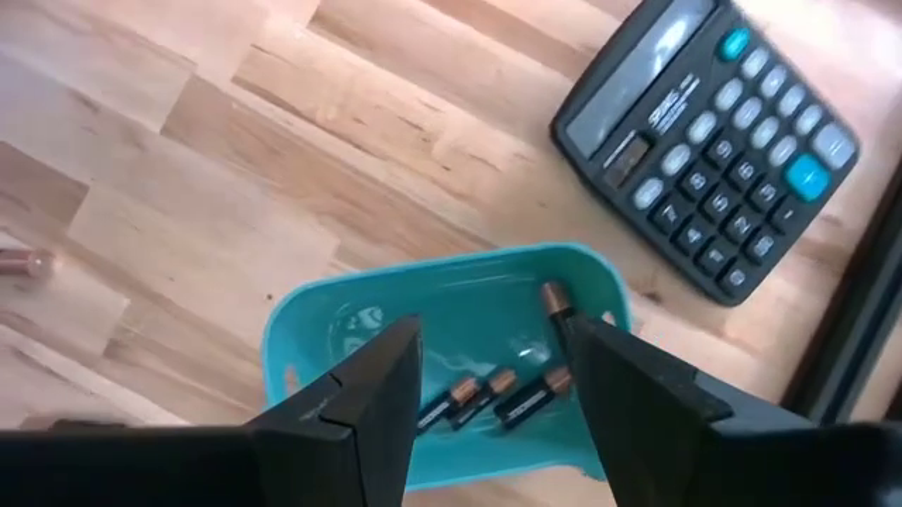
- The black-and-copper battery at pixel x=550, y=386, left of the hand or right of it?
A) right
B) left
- A
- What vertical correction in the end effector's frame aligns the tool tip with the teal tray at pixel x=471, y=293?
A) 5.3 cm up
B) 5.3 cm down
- B
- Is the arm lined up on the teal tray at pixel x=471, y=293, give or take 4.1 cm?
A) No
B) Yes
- A
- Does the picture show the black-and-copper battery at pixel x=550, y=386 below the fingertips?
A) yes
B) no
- A
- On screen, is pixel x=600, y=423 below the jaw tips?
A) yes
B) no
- A
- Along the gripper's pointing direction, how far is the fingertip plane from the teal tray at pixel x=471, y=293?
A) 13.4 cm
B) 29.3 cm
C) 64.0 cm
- A
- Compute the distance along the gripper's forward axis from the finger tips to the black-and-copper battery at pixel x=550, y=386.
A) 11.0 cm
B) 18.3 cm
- A
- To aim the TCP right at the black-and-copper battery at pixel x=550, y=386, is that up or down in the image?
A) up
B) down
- B
